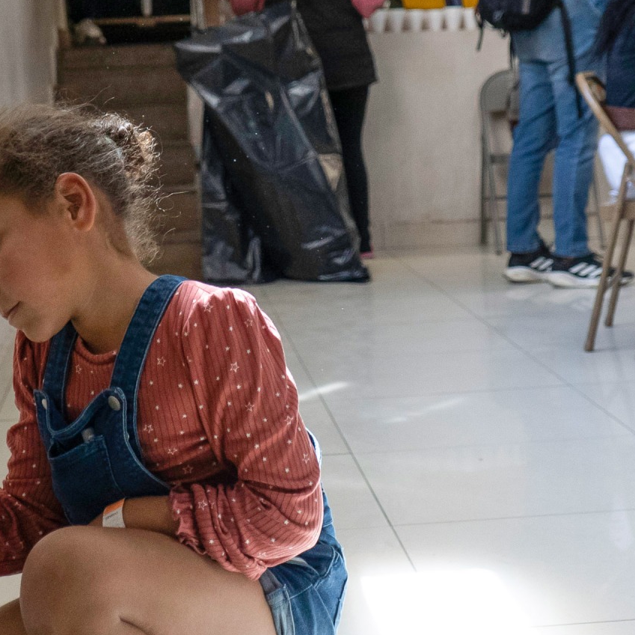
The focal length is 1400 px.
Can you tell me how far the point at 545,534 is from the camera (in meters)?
2.29

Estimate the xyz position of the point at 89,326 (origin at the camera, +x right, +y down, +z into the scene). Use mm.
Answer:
(-214, 8, 1310)

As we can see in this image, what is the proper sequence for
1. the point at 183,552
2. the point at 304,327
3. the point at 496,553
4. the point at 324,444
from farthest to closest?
the point at 304,327 > the point at 324,444 > the point at 496,553 > the point at 183,552

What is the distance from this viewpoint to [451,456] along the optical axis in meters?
2.78

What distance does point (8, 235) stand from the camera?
1.22 m

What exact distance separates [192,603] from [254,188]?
3904 millimetres

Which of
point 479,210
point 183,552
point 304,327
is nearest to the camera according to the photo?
point 183,552

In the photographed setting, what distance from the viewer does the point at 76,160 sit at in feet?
4.16

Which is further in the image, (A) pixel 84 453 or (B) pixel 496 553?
(B) pixel 496 553

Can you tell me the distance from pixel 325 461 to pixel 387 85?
3.55 meters

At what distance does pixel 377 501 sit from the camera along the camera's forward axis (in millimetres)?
2515

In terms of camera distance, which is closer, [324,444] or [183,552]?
[183,552]

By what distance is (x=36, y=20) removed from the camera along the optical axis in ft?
17.7

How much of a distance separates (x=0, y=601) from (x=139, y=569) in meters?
0.95

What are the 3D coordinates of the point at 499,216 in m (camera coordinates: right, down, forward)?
(0.81, -0.45, 6.25)

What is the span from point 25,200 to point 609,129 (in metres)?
2.68

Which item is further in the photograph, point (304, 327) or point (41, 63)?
point (41, 63)

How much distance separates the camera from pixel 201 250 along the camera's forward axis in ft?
17.5

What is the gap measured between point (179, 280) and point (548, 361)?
2438 millimetres

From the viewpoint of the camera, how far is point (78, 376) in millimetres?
1324

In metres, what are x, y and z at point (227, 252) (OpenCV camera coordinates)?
(-0.33, -0.24, 5.13)

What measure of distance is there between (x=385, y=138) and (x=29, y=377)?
4.84 meters

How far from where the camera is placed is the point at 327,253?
16.9ft
